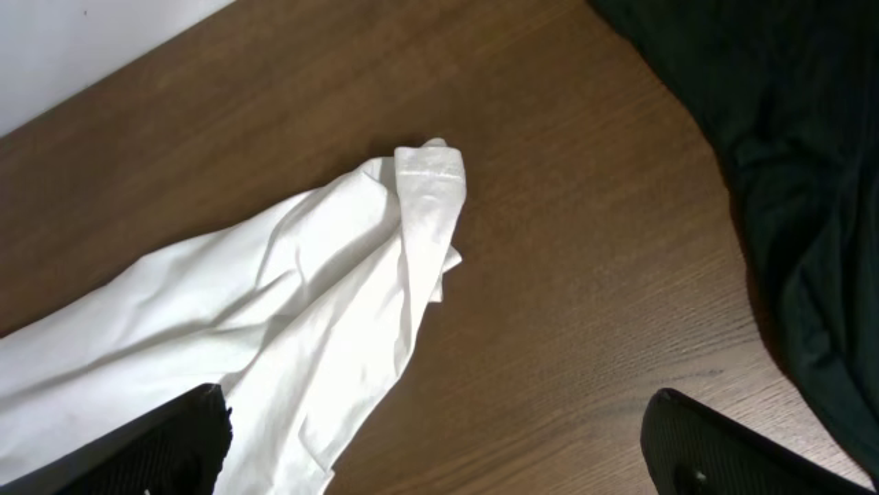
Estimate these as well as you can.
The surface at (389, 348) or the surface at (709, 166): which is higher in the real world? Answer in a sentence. The surface at (389, 348) is higher.
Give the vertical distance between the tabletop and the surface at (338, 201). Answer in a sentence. Its height is 30 millimeters.
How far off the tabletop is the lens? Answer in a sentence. It's 323 millimeters up.
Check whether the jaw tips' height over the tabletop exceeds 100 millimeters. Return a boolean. True.
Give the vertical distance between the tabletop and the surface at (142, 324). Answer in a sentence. It's 15 millimeters up.
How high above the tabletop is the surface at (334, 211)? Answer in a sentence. It's 28 millimeters up.
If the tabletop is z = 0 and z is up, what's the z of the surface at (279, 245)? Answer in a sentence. Its height is 16 millimeters.
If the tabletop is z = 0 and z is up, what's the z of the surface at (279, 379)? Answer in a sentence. Its height is 18 millimeters.
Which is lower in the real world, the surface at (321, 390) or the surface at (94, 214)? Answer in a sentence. The surface at (94, 214) is lower.
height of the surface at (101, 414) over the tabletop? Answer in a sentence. Its height is 15 millimeters.
